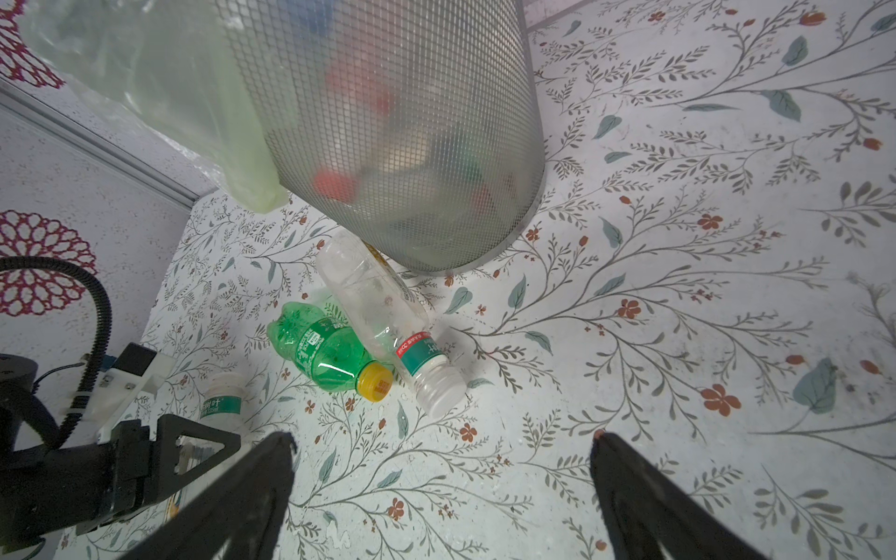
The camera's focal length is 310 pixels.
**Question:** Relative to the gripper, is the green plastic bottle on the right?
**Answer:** no

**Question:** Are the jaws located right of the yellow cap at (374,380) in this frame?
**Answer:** yes

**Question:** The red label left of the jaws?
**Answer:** yes

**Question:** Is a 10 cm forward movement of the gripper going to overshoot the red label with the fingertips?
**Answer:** no

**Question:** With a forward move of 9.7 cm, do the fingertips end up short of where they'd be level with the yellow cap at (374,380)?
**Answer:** yes

